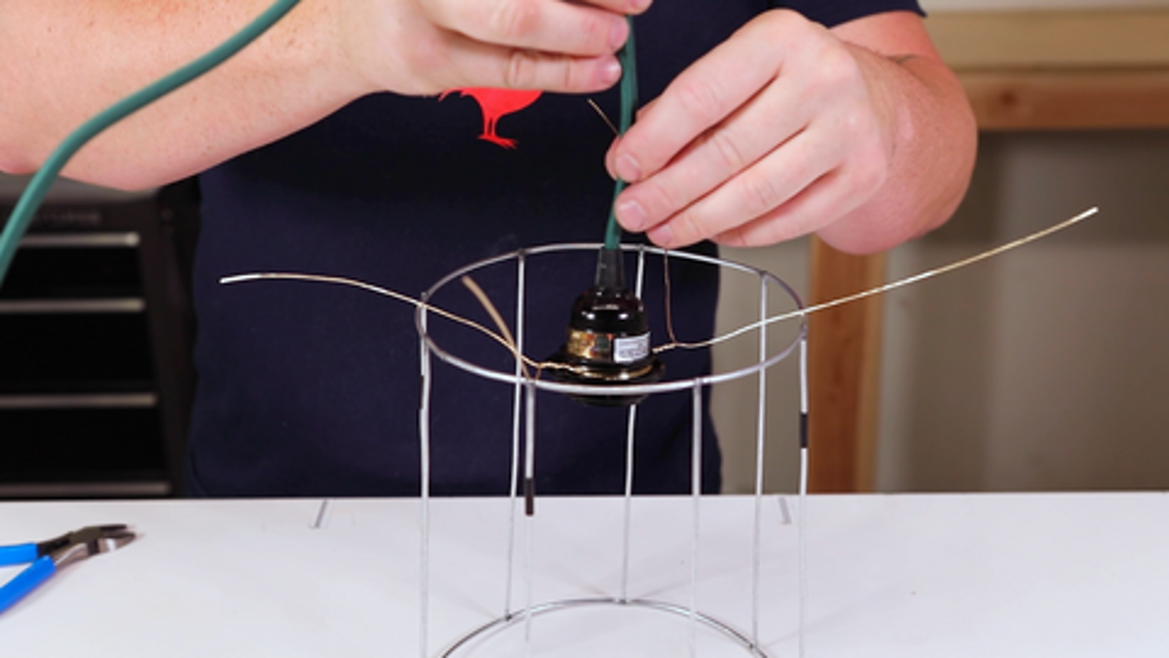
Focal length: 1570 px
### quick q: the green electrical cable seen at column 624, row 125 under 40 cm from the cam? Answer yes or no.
no

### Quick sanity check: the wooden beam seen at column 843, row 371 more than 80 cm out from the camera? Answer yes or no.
yes

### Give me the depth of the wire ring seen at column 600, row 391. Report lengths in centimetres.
74.2

